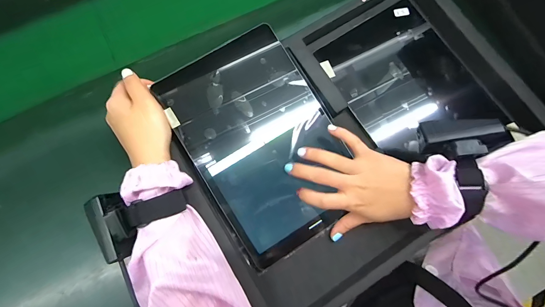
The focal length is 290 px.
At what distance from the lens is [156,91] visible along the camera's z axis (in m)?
0.341

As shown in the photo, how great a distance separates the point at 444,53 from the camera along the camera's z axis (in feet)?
1.260

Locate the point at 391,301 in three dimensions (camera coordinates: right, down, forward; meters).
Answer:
(0.177, 0.220, 0.427)

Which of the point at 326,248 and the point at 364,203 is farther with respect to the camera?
the point at 326,248

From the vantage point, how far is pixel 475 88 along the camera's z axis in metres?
0.375

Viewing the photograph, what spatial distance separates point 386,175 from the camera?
0.301m

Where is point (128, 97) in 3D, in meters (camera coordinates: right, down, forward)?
(-0.154, -0.060, 0.306)

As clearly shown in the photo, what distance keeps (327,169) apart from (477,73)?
0.815 ft

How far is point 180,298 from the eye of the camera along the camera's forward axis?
0.270 metres

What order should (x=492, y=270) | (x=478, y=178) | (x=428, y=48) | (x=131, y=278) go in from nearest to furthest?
(x=478, y=178), (x=131, y=278), (x=428, y=48), (x=492, y=270)

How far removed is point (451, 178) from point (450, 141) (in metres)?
0.040

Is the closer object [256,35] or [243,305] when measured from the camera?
[243,305]

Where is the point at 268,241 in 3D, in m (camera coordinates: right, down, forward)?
(-0.005, 0.102, 0.332)

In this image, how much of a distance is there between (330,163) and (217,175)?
12.9 centimetres

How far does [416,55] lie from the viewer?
0.391 meters

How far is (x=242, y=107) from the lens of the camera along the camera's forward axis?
1.141 ft

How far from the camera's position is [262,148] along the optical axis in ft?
1.129

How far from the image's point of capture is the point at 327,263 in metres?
0.336

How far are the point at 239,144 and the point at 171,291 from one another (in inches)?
6.64

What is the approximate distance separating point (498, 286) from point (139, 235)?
50.5 cm

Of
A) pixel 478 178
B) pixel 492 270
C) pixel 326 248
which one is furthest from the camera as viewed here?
pixel 492 270

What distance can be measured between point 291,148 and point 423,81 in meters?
0.203
